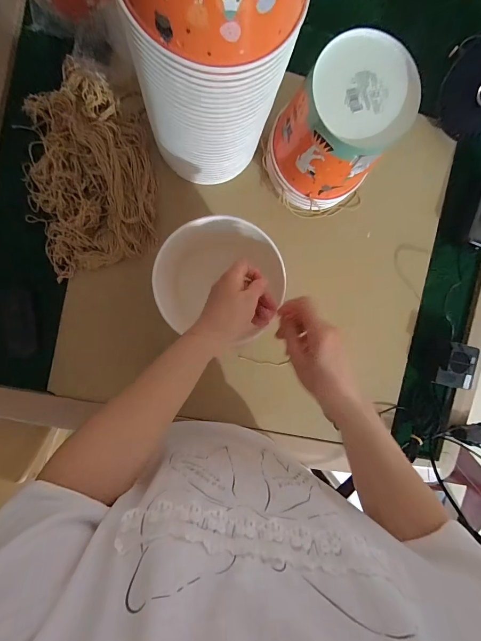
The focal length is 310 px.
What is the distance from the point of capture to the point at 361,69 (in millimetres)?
357

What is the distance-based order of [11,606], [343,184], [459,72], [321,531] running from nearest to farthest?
[11,606]
[321,531]
[343,184]
[459,72]

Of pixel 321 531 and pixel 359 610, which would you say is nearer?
pixel 359 610

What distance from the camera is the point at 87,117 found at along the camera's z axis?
1.469 feet

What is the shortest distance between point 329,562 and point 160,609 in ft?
0.42

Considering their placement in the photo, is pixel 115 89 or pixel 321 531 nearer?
pixel 321 531

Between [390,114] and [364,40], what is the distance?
0.08 meters

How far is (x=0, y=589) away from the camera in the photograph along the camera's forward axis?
184 mm

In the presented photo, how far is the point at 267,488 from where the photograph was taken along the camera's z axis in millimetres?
312

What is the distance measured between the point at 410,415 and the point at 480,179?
0.43 meters

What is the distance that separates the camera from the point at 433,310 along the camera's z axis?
1.795ft

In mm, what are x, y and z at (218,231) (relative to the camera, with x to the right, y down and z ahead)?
(-29, -115, 403)

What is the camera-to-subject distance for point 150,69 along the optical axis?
0.31 metres

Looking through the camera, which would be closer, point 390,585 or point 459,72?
point 390,585

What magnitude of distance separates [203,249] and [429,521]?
40.1cm

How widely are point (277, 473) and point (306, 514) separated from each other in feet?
0.23

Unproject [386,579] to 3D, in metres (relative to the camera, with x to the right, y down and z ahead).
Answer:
(0.107, 0.190, 0.229)

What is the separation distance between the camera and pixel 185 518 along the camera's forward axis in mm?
240

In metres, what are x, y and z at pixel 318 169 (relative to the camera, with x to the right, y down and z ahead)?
(0.104, -0.200, 0.415)

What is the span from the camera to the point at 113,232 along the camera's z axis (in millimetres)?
465

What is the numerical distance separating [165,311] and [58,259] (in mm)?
224

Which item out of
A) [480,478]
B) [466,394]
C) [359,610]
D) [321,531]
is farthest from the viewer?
[480,478]

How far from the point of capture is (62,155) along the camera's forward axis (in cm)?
44.4
